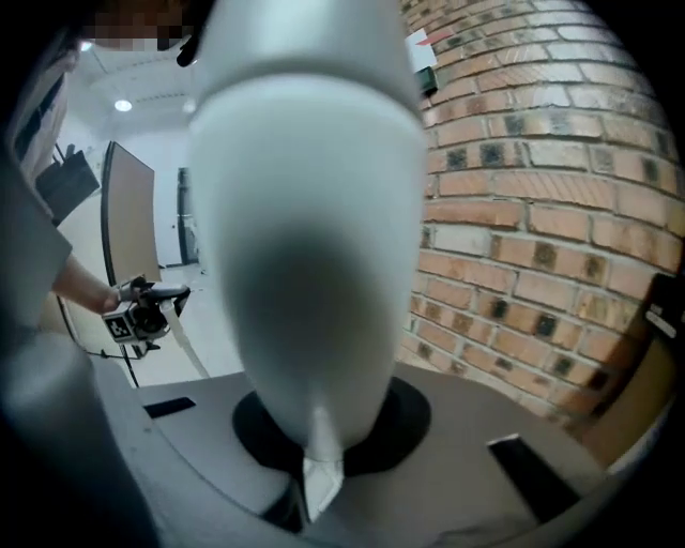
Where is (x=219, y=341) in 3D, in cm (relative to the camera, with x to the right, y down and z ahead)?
(-109.9, 66.2, 123.9)

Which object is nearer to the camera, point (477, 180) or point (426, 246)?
point (477, 180)

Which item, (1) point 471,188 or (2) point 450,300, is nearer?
(1) point 471,188

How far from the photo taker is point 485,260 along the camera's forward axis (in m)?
0.248

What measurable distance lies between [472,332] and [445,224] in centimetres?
24.4

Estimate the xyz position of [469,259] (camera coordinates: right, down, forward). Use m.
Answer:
(0.269, -0.024, 0.275)

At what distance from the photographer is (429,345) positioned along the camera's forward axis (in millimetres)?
367

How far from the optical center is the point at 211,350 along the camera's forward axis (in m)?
1.114

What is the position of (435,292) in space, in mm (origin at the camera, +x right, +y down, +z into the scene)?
(233, 51, 349)

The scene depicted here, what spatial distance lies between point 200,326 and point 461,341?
84.47 inches

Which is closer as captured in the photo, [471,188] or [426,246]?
[471,188]

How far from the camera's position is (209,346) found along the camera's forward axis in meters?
1.157

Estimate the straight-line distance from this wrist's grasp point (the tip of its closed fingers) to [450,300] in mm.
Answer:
337

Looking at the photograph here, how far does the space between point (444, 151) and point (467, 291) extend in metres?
0.311

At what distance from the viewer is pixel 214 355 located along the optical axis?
106.5cm

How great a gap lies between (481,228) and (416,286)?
20.2cm

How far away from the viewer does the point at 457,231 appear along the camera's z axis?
288 mm

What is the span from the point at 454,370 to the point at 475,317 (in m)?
0.153

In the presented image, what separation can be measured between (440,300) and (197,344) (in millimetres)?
1857

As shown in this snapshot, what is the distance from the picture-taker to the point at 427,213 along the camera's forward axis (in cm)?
34.0

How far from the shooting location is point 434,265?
13.61 inches

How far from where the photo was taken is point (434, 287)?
13.79 inches

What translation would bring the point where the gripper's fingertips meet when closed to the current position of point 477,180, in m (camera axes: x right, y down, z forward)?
(0.281, -0.231, 0.124)
